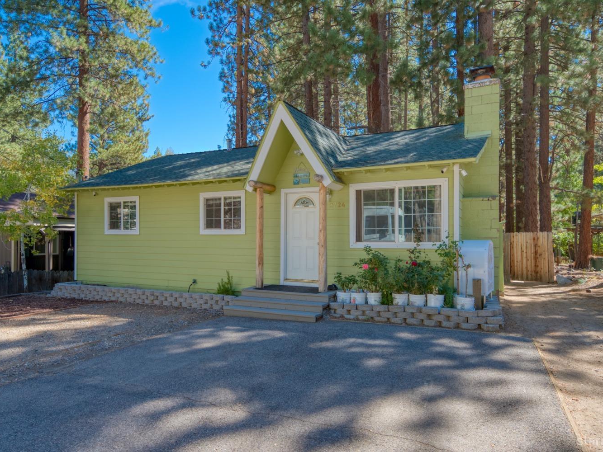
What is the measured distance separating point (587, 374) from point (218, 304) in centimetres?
654

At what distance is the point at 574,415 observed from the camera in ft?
11.6

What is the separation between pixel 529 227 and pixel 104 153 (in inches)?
794

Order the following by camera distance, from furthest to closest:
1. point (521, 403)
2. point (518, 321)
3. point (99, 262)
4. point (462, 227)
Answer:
point (99, 262) → point (462, 227) → point (518, 321) → point (521, 403)

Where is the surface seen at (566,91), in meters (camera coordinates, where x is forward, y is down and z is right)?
(14.86, -5.05, 9.92)

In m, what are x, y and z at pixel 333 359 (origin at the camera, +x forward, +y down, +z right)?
(5.03, 1.72, 0.41)

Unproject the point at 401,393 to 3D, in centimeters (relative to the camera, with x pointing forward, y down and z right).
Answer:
(399, 170, 102)

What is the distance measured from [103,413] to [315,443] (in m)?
1.99

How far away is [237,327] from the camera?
6.77 metres

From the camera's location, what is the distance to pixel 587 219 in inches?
627

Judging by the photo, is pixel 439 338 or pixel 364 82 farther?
pixel 364 82

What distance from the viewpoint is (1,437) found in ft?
10.1

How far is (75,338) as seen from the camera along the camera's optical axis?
6273mm

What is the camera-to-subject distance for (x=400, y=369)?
4664 millimetres

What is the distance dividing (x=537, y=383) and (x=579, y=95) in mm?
12471

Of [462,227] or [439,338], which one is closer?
[439,338]

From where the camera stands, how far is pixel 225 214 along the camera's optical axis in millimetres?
9443

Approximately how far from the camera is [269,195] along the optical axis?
8967 mm

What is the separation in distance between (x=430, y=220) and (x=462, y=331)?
2.23m

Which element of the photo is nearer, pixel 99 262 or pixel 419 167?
pixel 419 167

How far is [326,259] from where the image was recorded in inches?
310

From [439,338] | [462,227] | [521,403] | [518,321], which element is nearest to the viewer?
[521,403]

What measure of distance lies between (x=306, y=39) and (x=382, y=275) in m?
11.2
